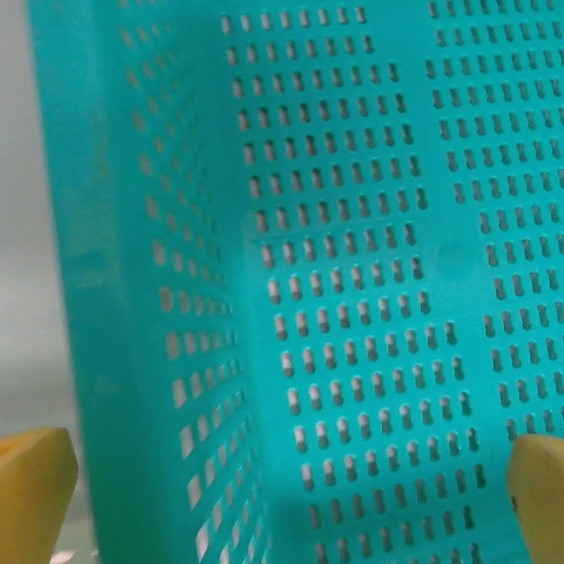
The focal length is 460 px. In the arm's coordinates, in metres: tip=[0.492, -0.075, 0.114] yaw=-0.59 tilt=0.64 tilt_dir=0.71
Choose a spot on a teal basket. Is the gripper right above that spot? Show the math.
Teal basket: at (364, 235)
Spot straight below the gripper: (249, 412)
Error right in the picture ≈ 0.049 m
Error up in the picture ≈ 0.072 m
Picture right, in the arm's axes = (cos(yaw), sin(yaw)) = (cos(-0.59), sin(-0.59)) = (0.831, -0.556)
Picture up, in the arm's axes = (-sin(yaw), cos(yaw)) = (0.556, 0.831)
Move = error right × picture right + error up × picture up = 0.049 × (0.831, -0.556) + 0.072 × (0.556, 0.831) = (0.081, 0.033) m
New position = tip + move = (0.492, -0.075) + (0.081, 0.033) = (0.573, -0.042) m
Distance to move = √(0.081² + 0.033²) = 0.087 m
Lined up (within 0.02 m)? 0.087 ≥ 0.02, so no
